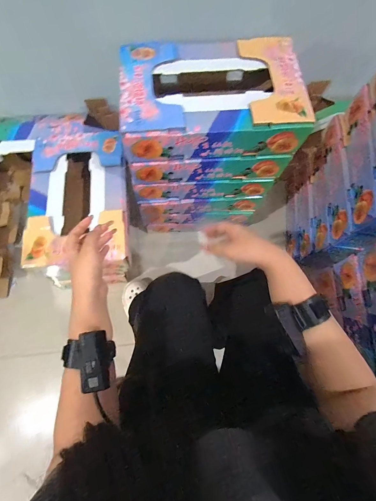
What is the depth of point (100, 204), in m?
0.65
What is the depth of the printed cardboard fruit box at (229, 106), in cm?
59.2
